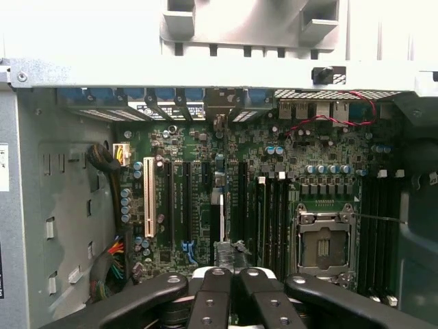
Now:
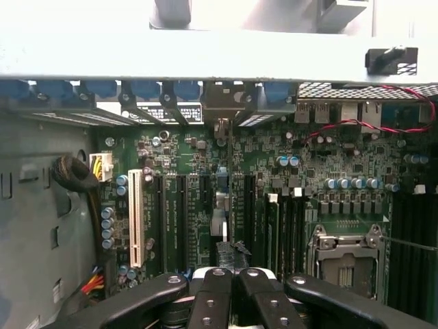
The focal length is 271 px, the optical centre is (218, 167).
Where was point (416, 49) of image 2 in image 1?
[344, 67]
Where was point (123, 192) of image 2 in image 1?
[139, 175]
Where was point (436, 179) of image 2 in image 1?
[397, 165]
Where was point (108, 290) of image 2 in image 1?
[127, 256]
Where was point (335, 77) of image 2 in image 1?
[291, 86]
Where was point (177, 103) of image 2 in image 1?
[186, 102]
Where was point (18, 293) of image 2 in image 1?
[68, 243]
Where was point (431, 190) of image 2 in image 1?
[392, 174]
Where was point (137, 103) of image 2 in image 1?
[158, 103]
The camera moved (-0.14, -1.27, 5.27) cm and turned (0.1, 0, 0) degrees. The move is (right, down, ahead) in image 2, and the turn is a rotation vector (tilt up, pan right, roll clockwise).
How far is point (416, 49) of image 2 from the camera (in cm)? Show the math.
Same point in image 1: (344, 67)
Lens distortion: small
Without the rotation = (344, 67) rotated by (-0.1, 0, 0) degrees = (344, 68)
Shift in x = 344 − 416 = -72 px
Pixels from centre = 344 − 218 = 126 px
Depth = (focal length × move right − pixels from centre × move ahead) / shift = (271 × (-0.14) − 126 × 5.27) / (-72) = (-37.94 − 664.02) / (-72) = -701.96 / (-72) = 9.7 cm
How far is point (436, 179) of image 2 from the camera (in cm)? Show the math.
Same point in image 1: (397, 165)
Lens distortion: small
Without the rotation = (397, 165) rotated by (-0.1, 0, 0) degrees = (397, 165)
Shift in x = 397 − 436 = -39 px
Pixels from centre = 397 − 218 = 179 px
Depth = (focal length × move right − pixels from centre × move ahead) / shift = (271 × (-0.14) − 179 × 5.27) / (-39) = (-37.94 − 943.33) / (-39) = -981.27 / (-39) = 25.2 cm
